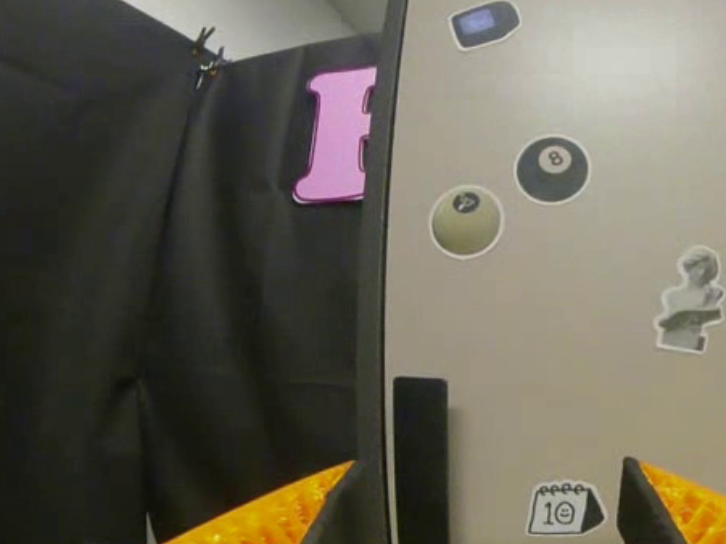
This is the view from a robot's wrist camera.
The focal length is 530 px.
| measured distance the spot at pixel 251,66 to the spot at pixel 540,256 (mm) | 1174 |
| the spot at pixel 284,311 depth value (mm) | 989 |
| the spot at pixel 317,438 distance from viewpoint (mm) | 922 |
| lens-to-spot at pixel 200,95 distance (mm) | 1205 |
